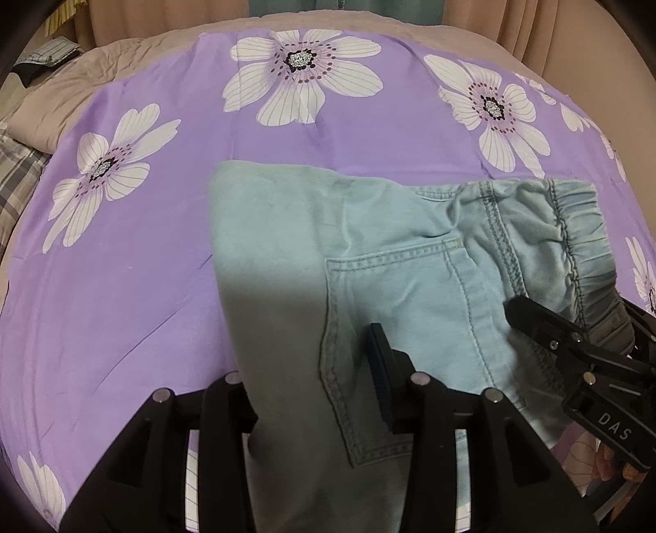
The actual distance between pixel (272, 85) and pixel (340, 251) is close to 25.0 cm.
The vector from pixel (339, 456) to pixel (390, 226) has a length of 12.7 cm.
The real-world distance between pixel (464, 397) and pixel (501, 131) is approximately 33.0 cm.
